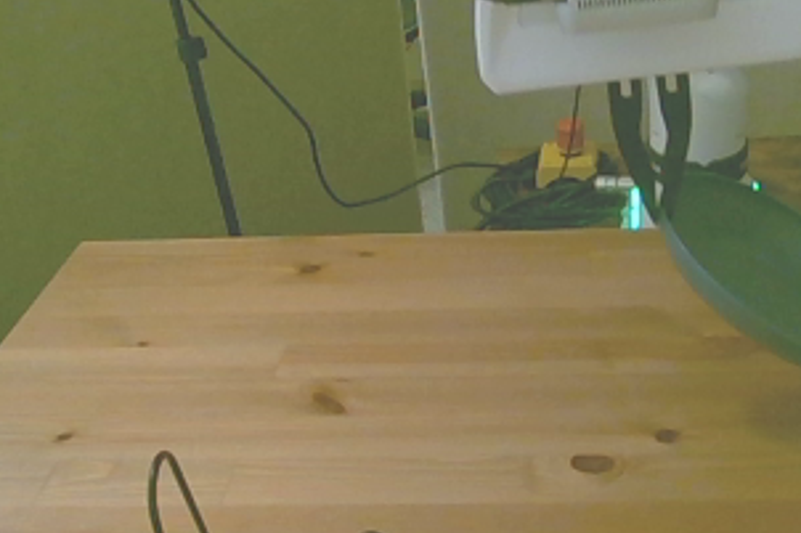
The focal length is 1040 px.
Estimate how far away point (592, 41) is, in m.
0.614
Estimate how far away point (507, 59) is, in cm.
62.3
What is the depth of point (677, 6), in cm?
60.1
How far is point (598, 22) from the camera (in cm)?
60.9
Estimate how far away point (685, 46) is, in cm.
61.1
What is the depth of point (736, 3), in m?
0.597
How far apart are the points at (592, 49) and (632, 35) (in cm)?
2.5
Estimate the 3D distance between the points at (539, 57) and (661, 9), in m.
0.077
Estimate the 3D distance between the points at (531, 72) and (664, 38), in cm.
8.1
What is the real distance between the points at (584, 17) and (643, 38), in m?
0.036
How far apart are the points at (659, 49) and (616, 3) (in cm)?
3.6
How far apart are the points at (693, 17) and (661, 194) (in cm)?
11.4
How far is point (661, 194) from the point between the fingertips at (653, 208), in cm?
1.8
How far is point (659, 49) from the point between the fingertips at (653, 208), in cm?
11.0
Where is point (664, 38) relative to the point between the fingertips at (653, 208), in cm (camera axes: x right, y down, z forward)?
-0.1, -9.3, -6.9
